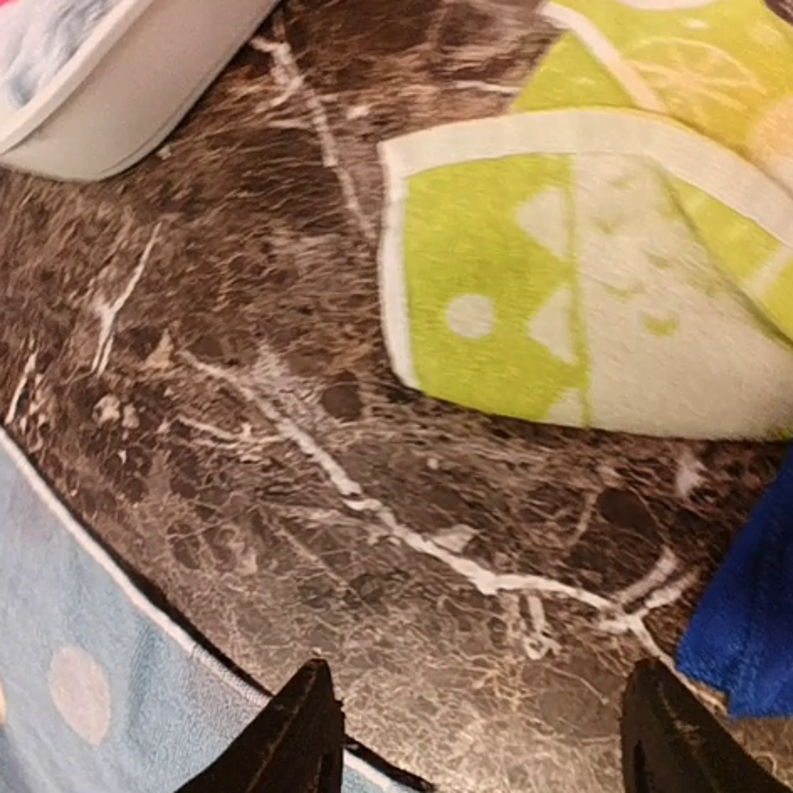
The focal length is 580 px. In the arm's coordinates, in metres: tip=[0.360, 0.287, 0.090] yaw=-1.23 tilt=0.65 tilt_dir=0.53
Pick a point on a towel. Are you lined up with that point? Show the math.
Towel: at (639, 252)
Where the gripper would land if lowered straight down: (518, 612)
Gap right in the image ≈ 0.039 m
Gap up in the image ≈ 0.108 m
Image right, in the arm's axes = (cos(yaw), sin(yaw)) = (cos(-1.23), sin(-1.23)) = (0.334, -0.942)
Image up, in the arm's axes = (-sin(yaw), cos(yaw)) = (0.942, 0.334)
Move = gap right × image right + gap up × image up = 0.039 × (0.334, -0.942) + 0.108 × (0.942, 0.334) = (0.115, -0.001) m
Target = tip + move = (0.360, 0.287) + (0.115, -0.001) = (0.475, 0.286) m
Length of the move = √(0.115² + (-0.001)²) = 0.115 m
Lined up (within 0.02 m)? 0.115 ≥ 0.02, so no
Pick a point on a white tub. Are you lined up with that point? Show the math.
White tub: at (157, 51)
Where the gripper would land if lowered straight down: (518, 612)
Gap right in the image ≈ -0.131 m
Gap up in the image ≈ 0.199 m
Image right, in the arm's axes = (cos(yaw), sin(yaw)) = (cos(-1.23), sin(-1.23)) = (0.334, -0.942)
Image up, in the arm's axes = (-sin(yaw), cos(yaw)) = (0.942, 0.334)
Move = gap right × image right + gap up × image up = -0.131 × (0.334, -0.942) + 0.199 × (0.942, 0.334) = (0.144, 0.190) m
Target = tip + move = (0.360, 0.287) + (0.144, 0.190) = (0.504, 0.477) m
Length of the move = √(0.144² + 0.190²) = 0.238 m
Lined up (within 0.02 m)? 0.238 ≥ 0.02, so no
